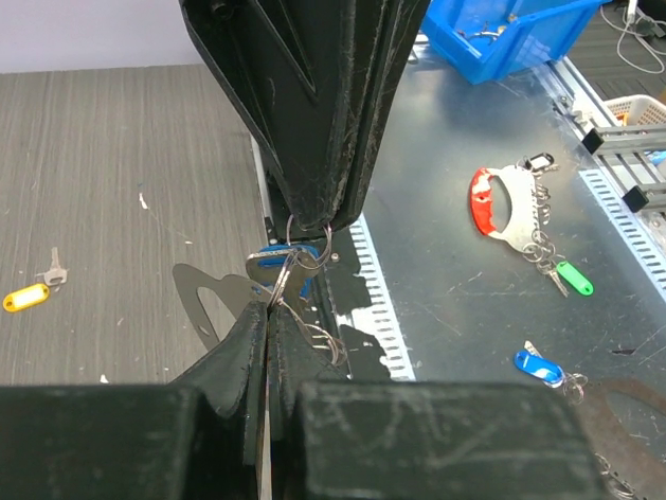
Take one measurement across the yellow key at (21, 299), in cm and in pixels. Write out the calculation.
Actual size ≈ 5.1 cm
Endpoints: (3, 306), (49, 289)
Apparent size = √((49 − 3)² + (306 − 289)²) = 49 px
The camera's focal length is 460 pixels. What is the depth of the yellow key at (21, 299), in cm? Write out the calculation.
Distance from the camera = focal length × actual size / apparent size = 460 × 5.1 / 49 = 47.9 cm
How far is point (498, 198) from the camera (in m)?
0.618
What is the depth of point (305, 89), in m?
0.125
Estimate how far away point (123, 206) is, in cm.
58.4
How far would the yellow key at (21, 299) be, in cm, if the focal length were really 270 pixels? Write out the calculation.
Distance from the camera = focal length × actual size / apparent size = 270 × 5.1 / 49 = 28.1 cm
